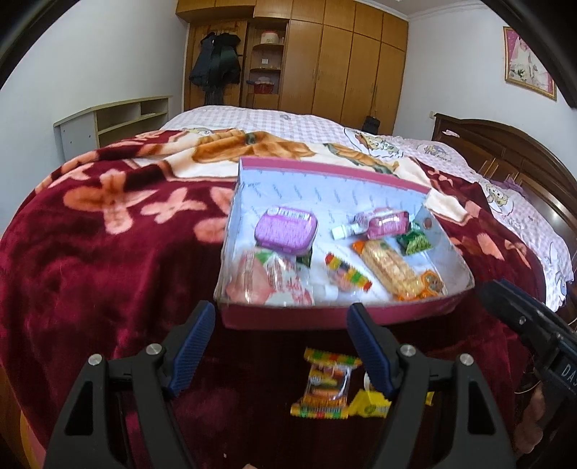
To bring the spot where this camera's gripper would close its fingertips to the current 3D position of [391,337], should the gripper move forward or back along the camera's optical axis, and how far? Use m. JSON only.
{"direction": "back", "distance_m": 0.051}

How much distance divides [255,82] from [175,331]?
3.186 metres

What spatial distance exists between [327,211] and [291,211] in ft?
0.318

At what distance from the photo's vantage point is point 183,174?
1.326 ft

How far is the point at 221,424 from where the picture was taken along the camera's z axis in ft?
0.415

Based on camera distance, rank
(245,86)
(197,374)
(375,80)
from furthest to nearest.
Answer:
(245,86) → (375,80) → (197,374)

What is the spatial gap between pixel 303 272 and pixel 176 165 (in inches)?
13.51

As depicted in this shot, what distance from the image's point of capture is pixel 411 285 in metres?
0.210

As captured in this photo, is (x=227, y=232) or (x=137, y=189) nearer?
(x=227, y=232)

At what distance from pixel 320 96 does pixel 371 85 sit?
72.5cm

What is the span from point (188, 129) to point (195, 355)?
83.2 cm

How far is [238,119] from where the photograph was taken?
31.76 inches

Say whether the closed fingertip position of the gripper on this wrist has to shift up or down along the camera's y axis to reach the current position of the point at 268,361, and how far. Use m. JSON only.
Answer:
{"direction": "down", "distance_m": 0.063}

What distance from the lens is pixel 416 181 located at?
602mm

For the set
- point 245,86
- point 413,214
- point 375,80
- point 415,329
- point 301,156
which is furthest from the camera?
point 245,86

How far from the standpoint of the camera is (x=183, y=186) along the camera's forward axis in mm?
334

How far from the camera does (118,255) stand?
0.660 ft

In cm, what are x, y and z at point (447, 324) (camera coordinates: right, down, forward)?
(20.7, 9.6, 20.0)

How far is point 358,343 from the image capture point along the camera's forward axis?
94 mm

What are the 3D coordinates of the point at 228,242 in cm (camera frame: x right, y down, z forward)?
(-4.6, -0.3, 19.9)

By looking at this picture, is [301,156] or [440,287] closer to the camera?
[440,287]

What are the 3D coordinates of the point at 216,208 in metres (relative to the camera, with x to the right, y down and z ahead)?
(-0.089, -0.054, 0.301)

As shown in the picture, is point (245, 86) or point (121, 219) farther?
point (245, 86)

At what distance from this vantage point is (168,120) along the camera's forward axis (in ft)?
5.584

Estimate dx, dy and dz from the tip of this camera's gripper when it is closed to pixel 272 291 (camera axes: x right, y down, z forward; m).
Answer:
(-0.005, 0.002, 0.047)

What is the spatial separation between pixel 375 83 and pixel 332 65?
2.004 ft

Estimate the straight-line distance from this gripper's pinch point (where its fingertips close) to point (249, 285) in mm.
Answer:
48
